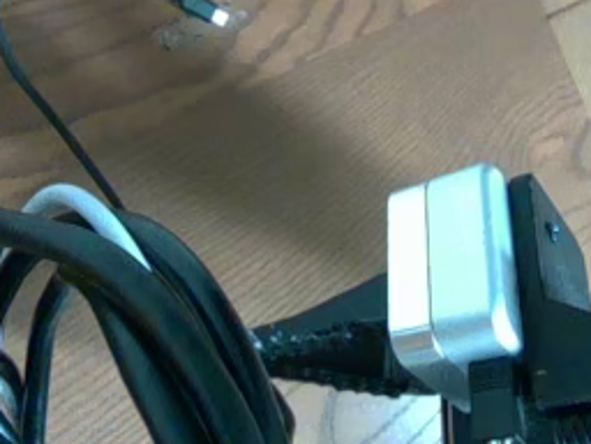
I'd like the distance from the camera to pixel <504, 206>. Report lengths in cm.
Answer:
14.7 centimetres
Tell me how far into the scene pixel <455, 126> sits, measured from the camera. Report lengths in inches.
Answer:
25.3 inches
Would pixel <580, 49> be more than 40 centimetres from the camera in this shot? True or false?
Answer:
true
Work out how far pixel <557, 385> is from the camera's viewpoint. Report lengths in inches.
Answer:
5.6 inches
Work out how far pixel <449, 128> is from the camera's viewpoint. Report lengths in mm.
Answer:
631 millimetres
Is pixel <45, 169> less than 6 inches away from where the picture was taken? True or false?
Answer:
false
